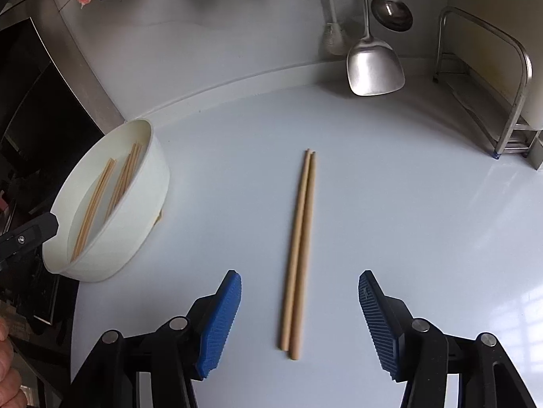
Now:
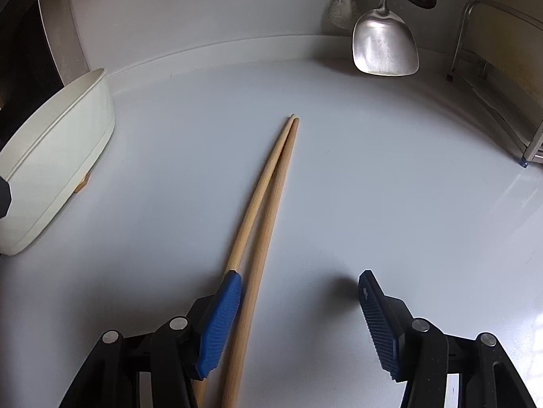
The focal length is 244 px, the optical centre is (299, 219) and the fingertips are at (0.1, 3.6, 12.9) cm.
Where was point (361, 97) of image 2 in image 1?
[361, 117]
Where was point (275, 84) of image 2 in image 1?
[292, 117]
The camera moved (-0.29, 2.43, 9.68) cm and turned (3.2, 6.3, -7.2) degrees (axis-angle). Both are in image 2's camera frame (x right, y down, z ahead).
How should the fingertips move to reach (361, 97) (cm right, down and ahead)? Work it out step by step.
Same point in image 1: (361, 117)
Lens distortion: too large to triangulate
Depth ≈ 24.1 cm
Right of the camera ≈ 6.9 cm
Down from the camera ≈ -13.5 cm
From the fingertips = (right, down, depth) - fingertips = (6.9, -13.5, 24.1) - (0.1, 3.6, 12.9) = (6.8, -17.1, 11.2) cm
Between the fingers? no
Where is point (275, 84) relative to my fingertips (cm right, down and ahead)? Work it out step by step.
Same point in image 1: (292, 117)
Lens distortion: too large to triangulate
Depth ≈ 26.2 cm
Right of the camera ≈ -2.8 cm
Down from the camera ≈ -16.3 cm
From the fingertips = (right, down, depth) - fingertips = (-2.8, -16.3, 26.2) - (0.1, 3.6, 12.9) = (-2.9, -19.9, 13.3) cm
Between the fingers? no
